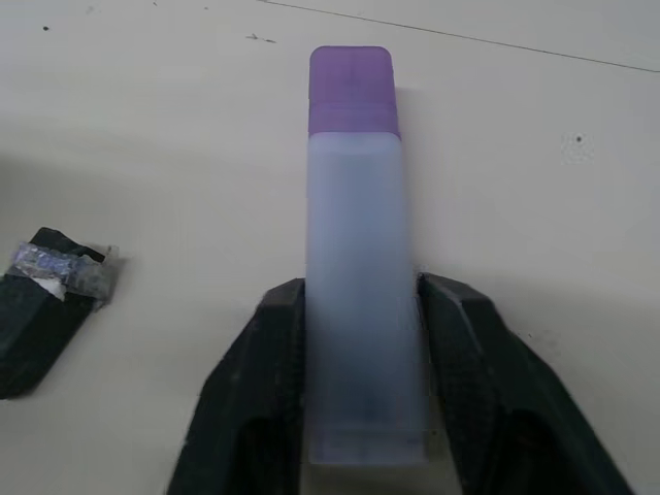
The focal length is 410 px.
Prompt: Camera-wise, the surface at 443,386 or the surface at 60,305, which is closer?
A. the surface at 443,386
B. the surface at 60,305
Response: A

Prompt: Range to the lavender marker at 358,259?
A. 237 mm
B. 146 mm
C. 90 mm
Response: C

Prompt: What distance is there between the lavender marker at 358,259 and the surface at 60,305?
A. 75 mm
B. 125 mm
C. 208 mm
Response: A

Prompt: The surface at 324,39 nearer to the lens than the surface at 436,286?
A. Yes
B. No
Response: B

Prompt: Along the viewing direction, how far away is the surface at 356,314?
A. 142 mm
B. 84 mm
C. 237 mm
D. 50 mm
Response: B

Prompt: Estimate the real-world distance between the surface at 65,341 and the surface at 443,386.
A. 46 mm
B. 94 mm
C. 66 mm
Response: B

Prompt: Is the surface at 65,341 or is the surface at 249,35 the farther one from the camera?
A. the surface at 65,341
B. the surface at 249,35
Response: B

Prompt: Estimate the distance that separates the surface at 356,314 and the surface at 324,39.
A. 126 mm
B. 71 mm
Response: A

